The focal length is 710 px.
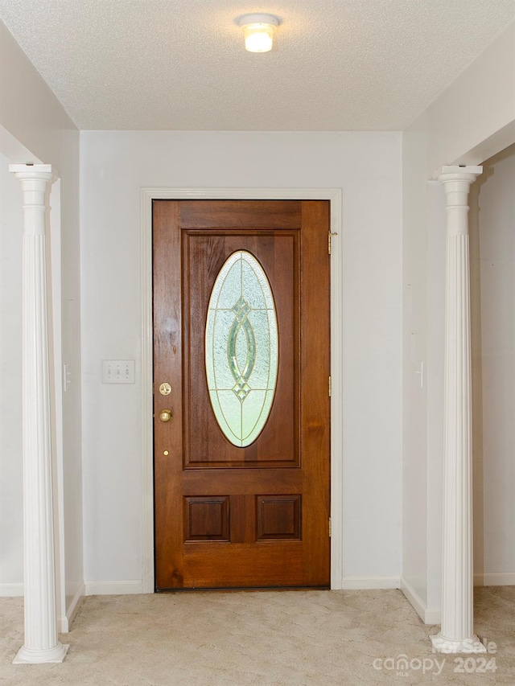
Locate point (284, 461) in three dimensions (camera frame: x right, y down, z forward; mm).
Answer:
(145, 637, 3801)

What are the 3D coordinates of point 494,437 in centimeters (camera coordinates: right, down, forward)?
(130, 52, 388)

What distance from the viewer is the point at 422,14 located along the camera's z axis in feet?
7.50

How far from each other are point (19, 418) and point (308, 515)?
1.64 meters

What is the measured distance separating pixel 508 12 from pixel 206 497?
2655 mm

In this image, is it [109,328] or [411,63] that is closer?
[411,63]

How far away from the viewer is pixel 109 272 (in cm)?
372

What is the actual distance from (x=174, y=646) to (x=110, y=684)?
1.30ft

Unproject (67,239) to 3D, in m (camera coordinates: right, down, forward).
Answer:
(-0.91, -0.50, 3.38)

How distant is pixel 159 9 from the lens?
7.35 ft

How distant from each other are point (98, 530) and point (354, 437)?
4.76 ft

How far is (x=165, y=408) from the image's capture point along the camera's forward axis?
3.76m

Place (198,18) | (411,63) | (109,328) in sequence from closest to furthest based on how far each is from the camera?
(198,18) < (411,63) < (109,328)

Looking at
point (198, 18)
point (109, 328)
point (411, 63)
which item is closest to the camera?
point (198, 18)

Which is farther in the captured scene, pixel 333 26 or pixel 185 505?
pixel 185 505

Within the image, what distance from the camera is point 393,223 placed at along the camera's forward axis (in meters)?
3.78

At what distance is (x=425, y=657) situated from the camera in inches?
118

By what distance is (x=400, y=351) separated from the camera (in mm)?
3799

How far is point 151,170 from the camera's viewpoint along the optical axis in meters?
3.71

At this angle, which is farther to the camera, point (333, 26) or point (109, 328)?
point (109, 328)

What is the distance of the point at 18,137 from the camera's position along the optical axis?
8.41 feet

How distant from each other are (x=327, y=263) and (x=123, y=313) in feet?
3.65

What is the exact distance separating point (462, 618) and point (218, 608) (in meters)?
1.19
